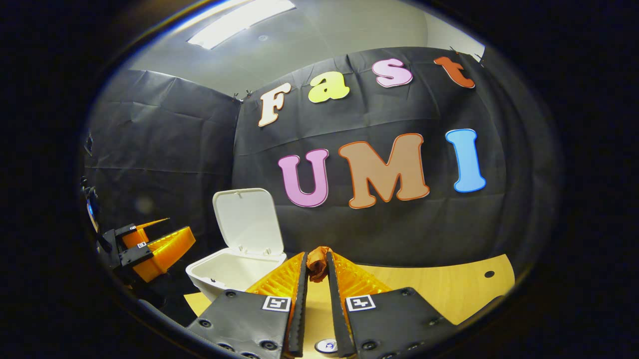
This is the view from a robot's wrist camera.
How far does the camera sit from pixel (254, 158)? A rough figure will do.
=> 105cm.
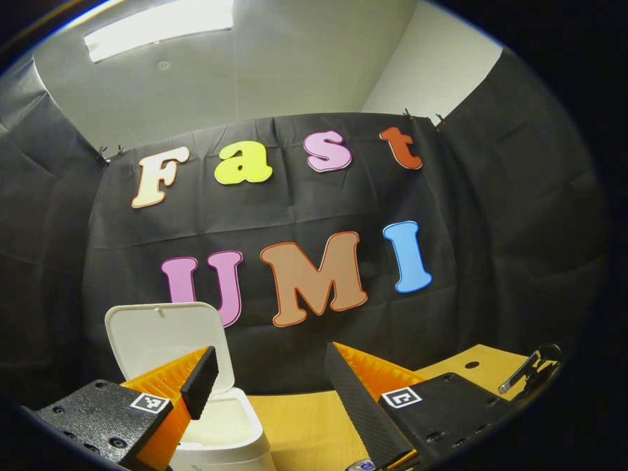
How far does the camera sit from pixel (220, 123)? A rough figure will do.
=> 176cm.
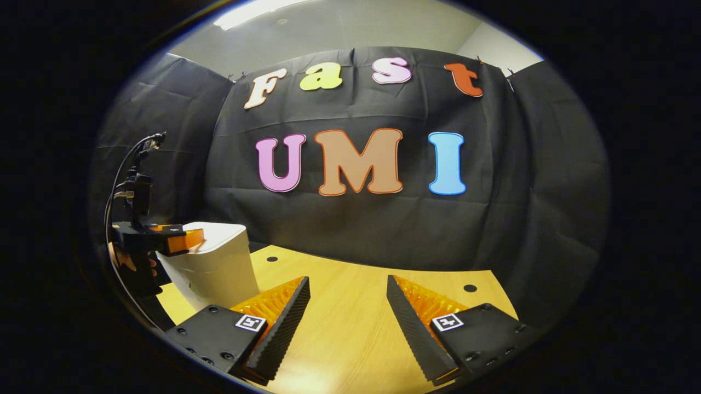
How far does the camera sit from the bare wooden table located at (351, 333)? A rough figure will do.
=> 33cm.
